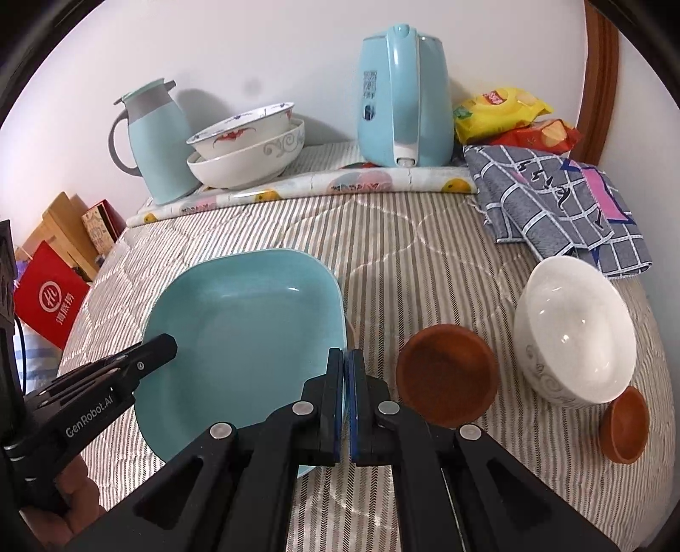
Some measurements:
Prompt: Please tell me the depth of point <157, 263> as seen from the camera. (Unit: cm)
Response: 30.4 centimetres

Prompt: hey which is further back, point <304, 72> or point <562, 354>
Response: point <304, 72>

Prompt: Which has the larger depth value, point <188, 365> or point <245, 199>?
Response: point <245, 199>

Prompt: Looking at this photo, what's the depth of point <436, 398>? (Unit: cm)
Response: 15.8 centimetres

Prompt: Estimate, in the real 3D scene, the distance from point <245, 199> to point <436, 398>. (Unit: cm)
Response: 33.2 centimetres

